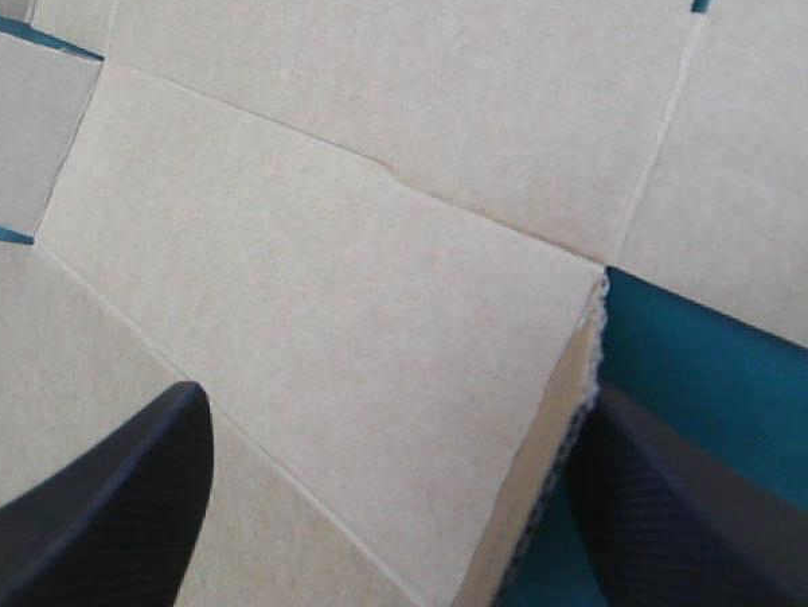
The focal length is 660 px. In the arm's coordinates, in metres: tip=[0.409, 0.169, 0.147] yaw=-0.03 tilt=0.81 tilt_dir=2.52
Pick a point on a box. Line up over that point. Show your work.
Box: at (350, 203)
Where the gripper would land: (557, 388)
Error right in the picture ≈ -0.076 m
Error up in the picture ≈ 0.055 m
Picture right, in the arm's axes = (cos(yaw), sin(yaw)) = (cos(-0.03), sin(-0.03)) = (1.000, -0.030)
Picture up, in the arm's axes = (-sin(yaw), cos(yaw)) = (0.030, 1.000)
Move = error right * picture right + error up * picture up = -0.076 * (1.000, -0.030) + 0.055 * (0.030, 1.000) = (-0.074, 0.057) m
Target = tip + move = (0.409, 0.169) + (-0.074, 0.057) = (0.335, 0.226) m
Distance to move = sqrt((-0.074)^2 + 0.057^2) = 0.093 m
Lined up to begin with (within 0.02 m)? 0.093 >= 0.02, so no
